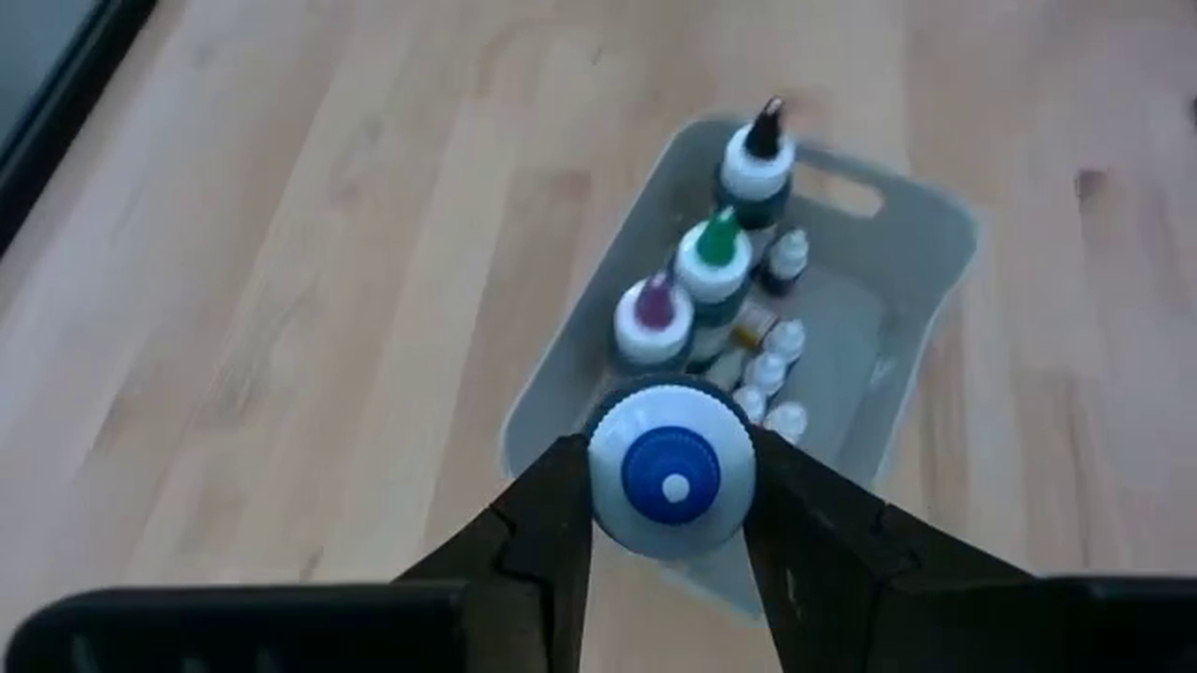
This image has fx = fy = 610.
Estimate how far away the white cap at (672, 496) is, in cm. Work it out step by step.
Actual size ≈ 2.7 cm
Edge pixels: (672, 384), (672, 559)
Apparent size = 559 - 384 = 175 px
Depth = focal length × actual size / apparent size = 610 × 2.7 / 175 = 9.4 cm
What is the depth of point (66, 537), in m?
0.30
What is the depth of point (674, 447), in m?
0.09
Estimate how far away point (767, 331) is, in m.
0.32
